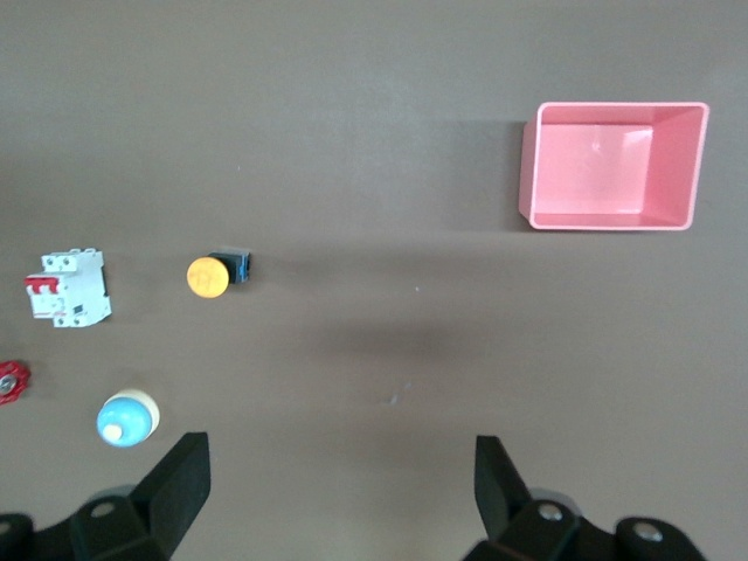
**What lateral correction lines the TCP up with the yellow cap @ column 206, row 274, in centimeters?**
Left 14.7 centimeters

**For the fingers to point straight at the pink box @ column 605, row 166, how much horizontal and vertical travel is needed, in centimeters?**
Right 24.8 centimeters; up 14.3 centimeters

**gripper cam: up or down to line up with the yellow cap @ column 206, row 274?**
Up

**What is the remaining forward travel for the fingers to reach the pink box @ column 605, row 166, in centimeters?**
31.3 centimeters

